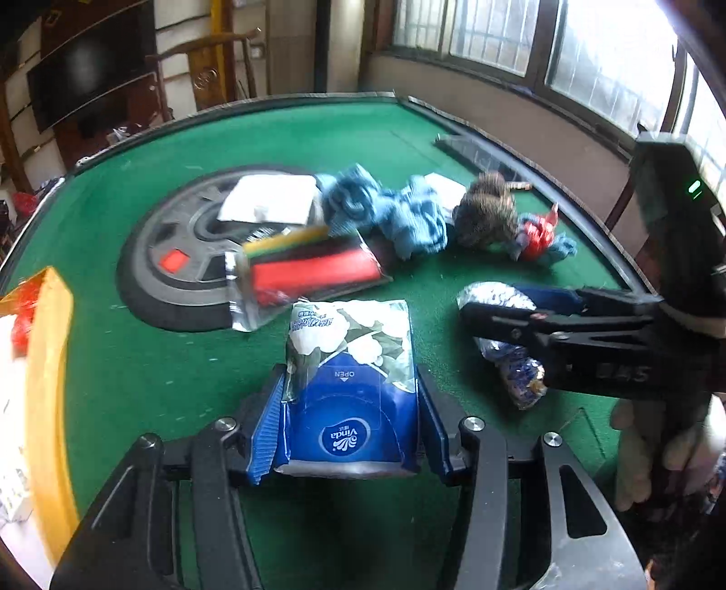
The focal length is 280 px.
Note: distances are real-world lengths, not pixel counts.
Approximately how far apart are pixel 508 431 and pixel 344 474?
109mm

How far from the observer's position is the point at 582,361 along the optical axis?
0.08 meters

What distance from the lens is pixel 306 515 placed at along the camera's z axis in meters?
0.10

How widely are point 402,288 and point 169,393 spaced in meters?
0.17

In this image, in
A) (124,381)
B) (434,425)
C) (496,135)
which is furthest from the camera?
(496,135)

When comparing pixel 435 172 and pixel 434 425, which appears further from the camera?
pixel 435 172

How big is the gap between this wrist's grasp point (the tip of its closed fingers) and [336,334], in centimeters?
3.2

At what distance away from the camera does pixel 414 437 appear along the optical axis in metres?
0.09

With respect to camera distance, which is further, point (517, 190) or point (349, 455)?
point (517, 190)

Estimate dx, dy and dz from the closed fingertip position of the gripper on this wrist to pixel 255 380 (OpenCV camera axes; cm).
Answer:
(-5.2, 1.1, 1.6)

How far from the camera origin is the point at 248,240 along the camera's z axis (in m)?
0.21

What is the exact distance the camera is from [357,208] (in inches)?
6.65

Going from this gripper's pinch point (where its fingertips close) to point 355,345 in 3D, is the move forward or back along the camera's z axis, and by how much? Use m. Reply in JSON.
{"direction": "back", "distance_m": 0.026}

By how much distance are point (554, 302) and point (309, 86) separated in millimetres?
2253

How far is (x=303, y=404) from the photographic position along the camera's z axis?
0.310 ft

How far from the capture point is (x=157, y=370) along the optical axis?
142 mm

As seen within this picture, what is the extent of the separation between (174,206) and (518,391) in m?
0.34

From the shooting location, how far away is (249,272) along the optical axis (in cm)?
17.7

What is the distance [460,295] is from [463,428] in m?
0.12

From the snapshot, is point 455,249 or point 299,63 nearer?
point 455,249

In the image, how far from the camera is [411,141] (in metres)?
0.38

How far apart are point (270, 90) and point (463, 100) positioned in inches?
58.36

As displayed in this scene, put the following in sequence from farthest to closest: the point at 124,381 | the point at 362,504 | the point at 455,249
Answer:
1. the point at 455,249
2. the point at 124,381
3. the point at 362,504

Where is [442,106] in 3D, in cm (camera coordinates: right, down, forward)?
(49.7, -103.1, 118.3)

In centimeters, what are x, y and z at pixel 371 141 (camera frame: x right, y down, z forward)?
(3.2, -23.0, 36.5)

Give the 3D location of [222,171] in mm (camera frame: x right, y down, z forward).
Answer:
(-156, -157, 294)

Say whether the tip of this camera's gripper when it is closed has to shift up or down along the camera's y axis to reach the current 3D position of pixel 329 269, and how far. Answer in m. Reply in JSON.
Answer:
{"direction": "up", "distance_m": 0.053}
